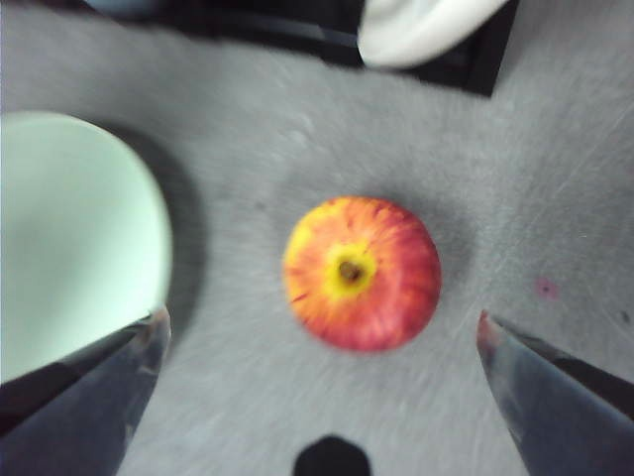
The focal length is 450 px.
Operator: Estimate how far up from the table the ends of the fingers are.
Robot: The drop is 106 mm.
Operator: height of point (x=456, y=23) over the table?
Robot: Its height is 93 mm.
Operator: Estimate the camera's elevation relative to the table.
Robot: It's 240 mm up.
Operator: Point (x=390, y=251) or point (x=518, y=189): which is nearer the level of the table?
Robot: Point (x=518, y=189) is lower.
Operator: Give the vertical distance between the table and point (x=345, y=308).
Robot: It's 60 mm up.
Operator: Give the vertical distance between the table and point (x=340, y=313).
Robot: It's 60 mm up.
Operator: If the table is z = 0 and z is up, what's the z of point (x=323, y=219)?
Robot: Its height is 62 mm.
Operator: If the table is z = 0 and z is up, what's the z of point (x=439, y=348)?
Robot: Its height is 0 mm.
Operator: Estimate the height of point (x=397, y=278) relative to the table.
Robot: It's 63 mm up.
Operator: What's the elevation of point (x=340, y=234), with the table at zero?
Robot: Its height is 62 mm.
